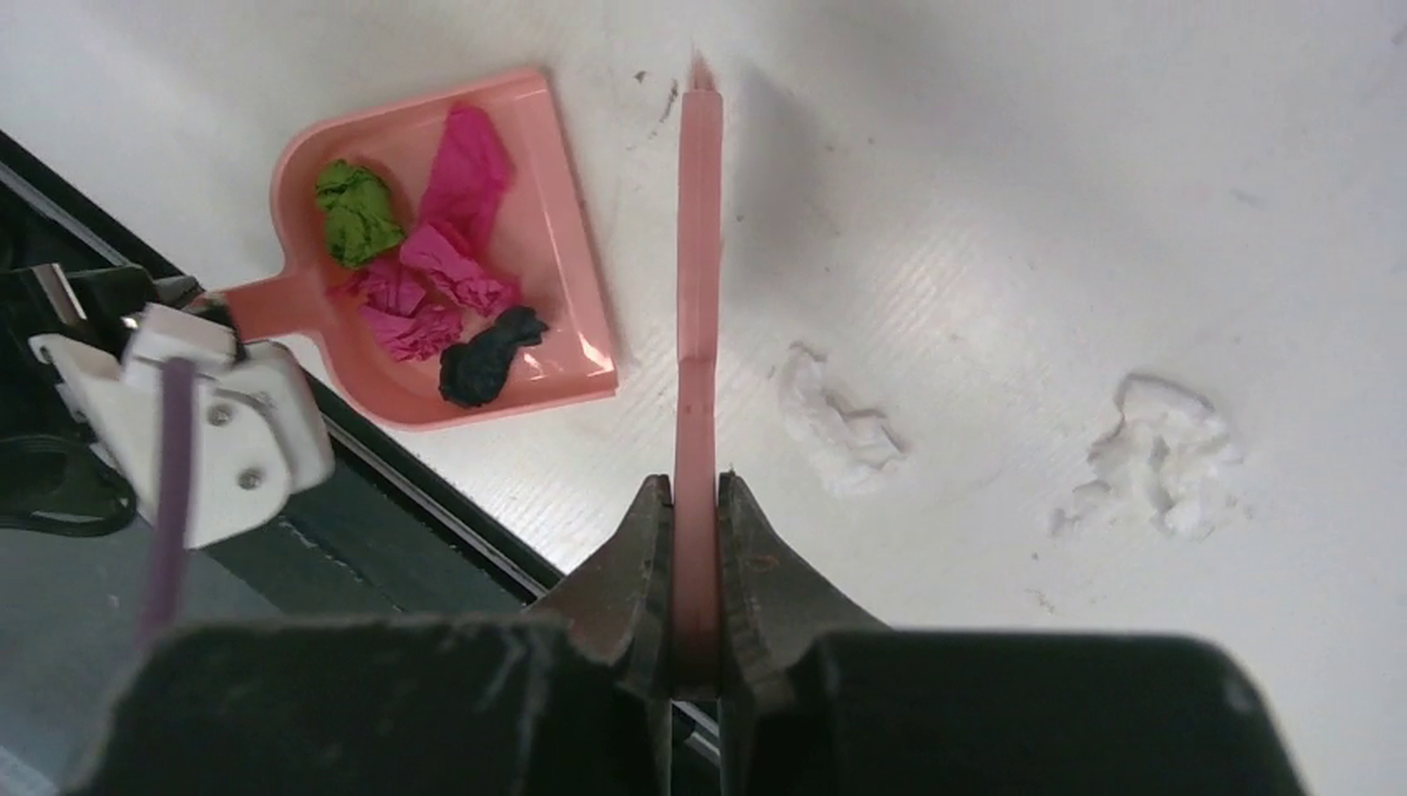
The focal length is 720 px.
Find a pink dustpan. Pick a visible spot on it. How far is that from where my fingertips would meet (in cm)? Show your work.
Where the fingertips would meet: at (698, 490), depth ≈ 14.9 cm
Pink dustpan: at (384, 140), depth ≈ 33.3 cm
Forward = object depth − fingertip depth = 33.3 − 14.9 = 18.4 cm
Right of the fingertips ≈ -14.9 cm
Down from the fingertips ≈ -14.1 cm
Straight-line distance = √(forward² + right² + down²) = √(18.4² + (-14.9)² + (-14.1)²) = 27.6 cm
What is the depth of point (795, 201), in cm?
30.7
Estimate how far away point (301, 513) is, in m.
0.429
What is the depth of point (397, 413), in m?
0.346
